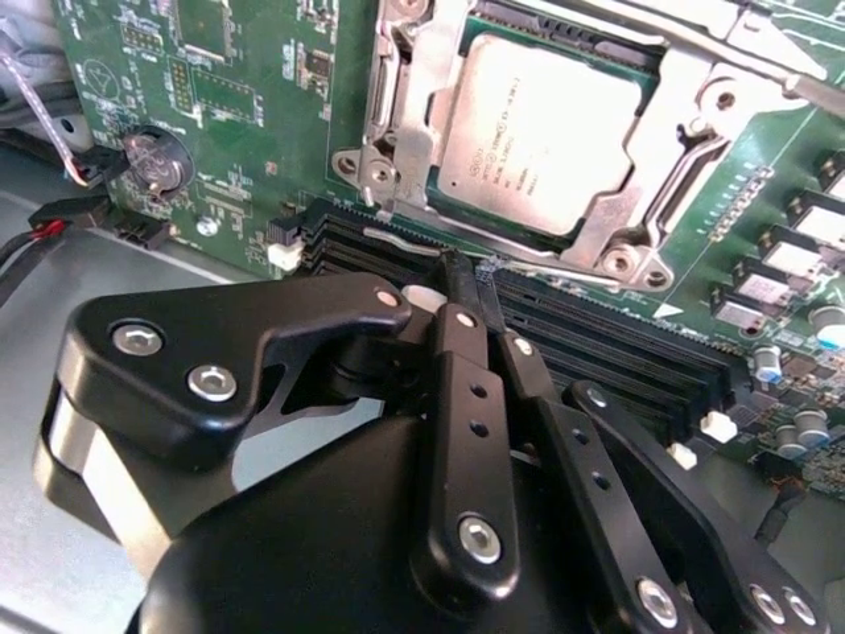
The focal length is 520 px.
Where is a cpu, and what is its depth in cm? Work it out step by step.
Position in the image: (541, 132)
Edges: (455, 111), (629, 169)
Apparent span = √((629 − 455)² + (169 − 111)²) = 183 px
Physical span ≈ 4.3 cm
Distance = focal length × physical span ÷ apparent span = 520 × 4.3 ÷ 183 = 12.2 cm
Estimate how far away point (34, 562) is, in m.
0.130
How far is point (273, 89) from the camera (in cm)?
14.5
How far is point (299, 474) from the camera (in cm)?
7.0
